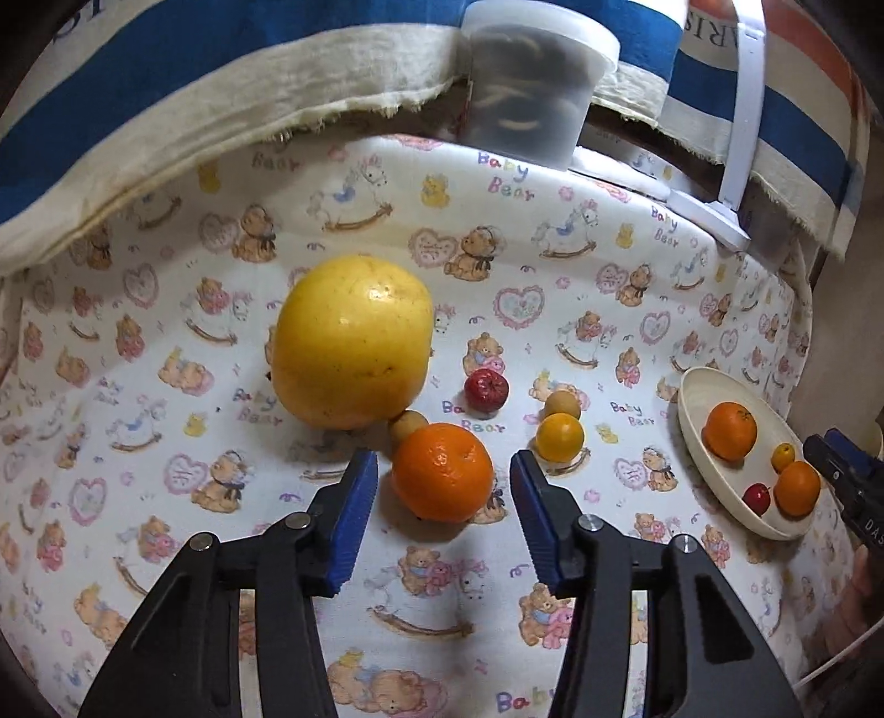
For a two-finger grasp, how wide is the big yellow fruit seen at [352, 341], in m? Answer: ~0.073 meters
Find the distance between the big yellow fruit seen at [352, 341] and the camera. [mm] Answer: ~131 millimeters
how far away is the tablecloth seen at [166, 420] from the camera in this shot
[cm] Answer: ~15.6 centimeters
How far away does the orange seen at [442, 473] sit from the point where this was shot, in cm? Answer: ~13.1 centimeters
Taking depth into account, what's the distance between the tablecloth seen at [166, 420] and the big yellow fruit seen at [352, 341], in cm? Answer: ~14.2 centimeters
